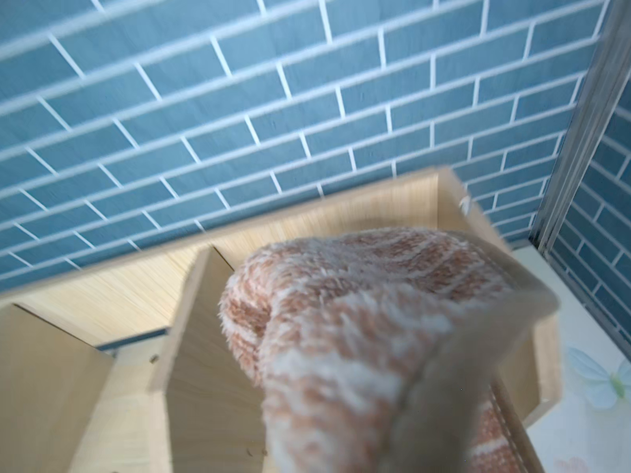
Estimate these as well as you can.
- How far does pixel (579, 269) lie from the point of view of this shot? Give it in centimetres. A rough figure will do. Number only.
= 48
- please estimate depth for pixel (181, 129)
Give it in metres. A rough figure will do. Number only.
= 0.37
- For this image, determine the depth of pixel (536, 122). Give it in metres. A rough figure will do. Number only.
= 0.39
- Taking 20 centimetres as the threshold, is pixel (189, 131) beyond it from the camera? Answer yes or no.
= yes
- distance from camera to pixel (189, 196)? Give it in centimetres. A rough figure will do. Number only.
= 44
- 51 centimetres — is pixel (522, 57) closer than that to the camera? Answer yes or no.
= yes
